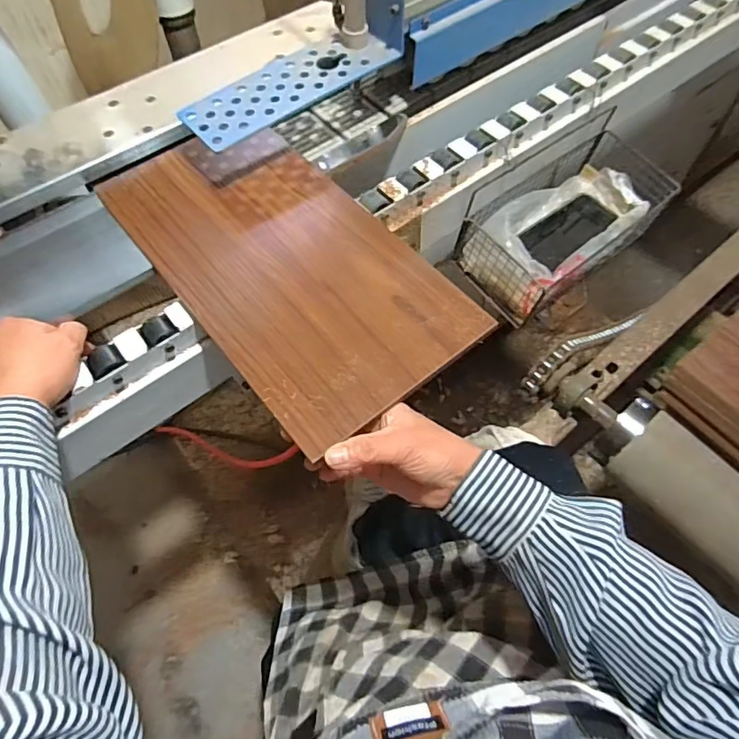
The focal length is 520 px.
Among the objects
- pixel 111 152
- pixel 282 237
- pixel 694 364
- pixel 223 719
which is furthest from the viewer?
pixel 223 719

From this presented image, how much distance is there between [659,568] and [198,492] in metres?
1.178

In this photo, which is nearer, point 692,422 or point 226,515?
point 692,422

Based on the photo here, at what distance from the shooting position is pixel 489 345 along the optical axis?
5.001ft

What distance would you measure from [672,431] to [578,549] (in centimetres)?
37.0

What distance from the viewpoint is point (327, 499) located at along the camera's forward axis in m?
1.327

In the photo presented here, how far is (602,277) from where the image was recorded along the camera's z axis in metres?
1.724

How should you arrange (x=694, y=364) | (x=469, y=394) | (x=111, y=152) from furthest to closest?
1. (x=469, y=394)
2. (x=694, y=364)
3. (x=111, y=152)

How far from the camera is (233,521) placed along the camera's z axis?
1304mm

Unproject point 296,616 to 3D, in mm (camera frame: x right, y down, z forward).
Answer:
(-102, 347, 732)

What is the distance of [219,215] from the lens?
51.3 cm

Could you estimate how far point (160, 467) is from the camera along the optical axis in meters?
1.326

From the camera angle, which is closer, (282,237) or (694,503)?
(282,237)

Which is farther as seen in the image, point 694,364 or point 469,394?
point 469,394

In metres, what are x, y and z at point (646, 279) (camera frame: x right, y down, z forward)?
(0.899, -0.291, 1.692)

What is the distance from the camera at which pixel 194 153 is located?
566 mm

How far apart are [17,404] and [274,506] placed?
3.257ft

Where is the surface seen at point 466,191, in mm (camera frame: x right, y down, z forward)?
(111, -204, 597)

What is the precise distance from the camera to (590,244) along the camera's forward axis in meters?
0.675

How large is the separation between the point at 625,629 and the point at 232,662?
107.2 cm

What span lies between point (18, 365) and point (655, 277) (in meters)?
1.767

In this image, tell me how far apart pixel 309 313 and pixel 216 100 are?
253 mm

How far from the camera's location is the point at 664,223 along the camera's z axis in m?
1.852
